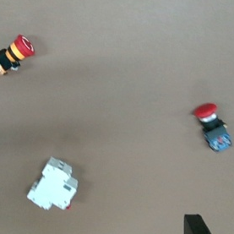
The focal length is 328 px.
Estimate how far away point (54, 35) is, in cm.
53.7
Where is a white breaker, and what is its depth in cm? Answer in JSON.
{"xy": [52, 185], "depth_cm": 55.6}
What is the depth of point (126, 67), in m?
0.548
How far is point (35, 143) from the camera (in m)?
0.577
